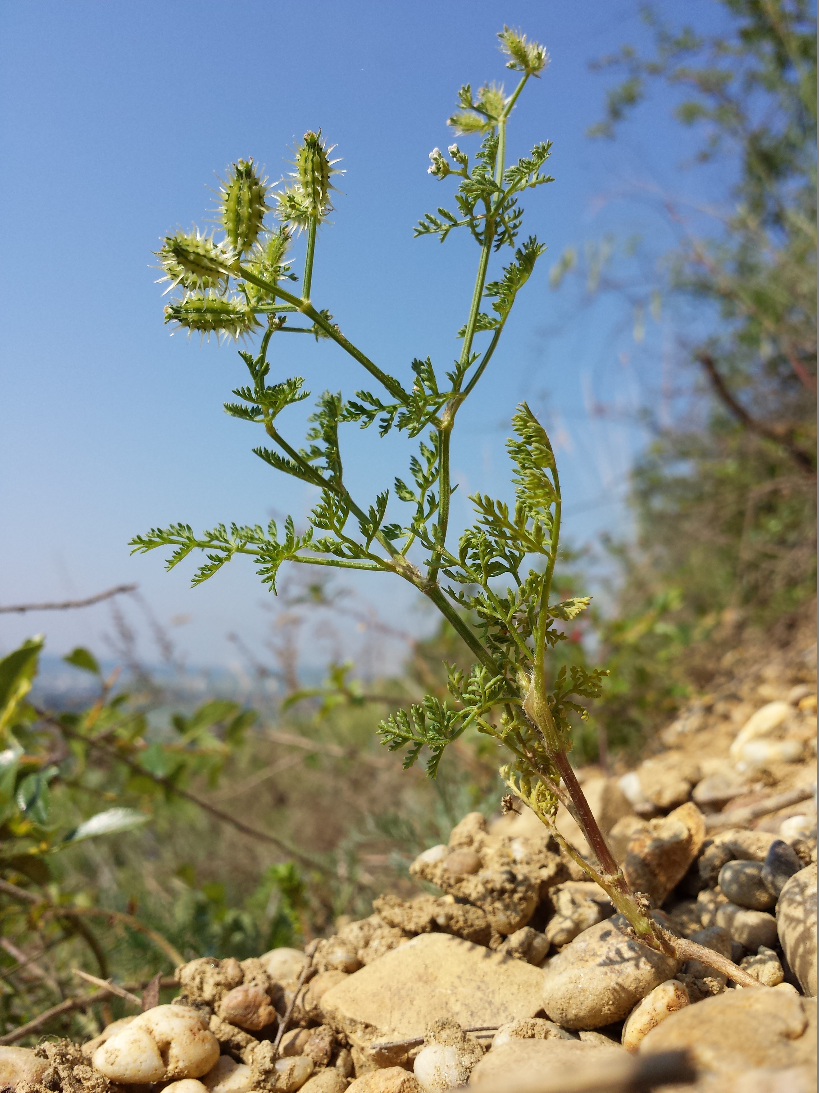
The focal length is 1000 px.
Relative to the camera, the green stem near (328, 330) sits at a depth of 123 millimetres.
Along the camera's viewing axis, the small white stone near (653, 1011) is 127 millimetres out.
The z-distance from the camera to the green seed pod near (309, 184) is 124 millimetres.
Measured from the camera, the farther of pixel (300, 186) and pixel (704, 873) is pixel (704, 873).
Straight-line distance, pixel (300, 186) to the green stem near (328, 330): 19 millimetres.
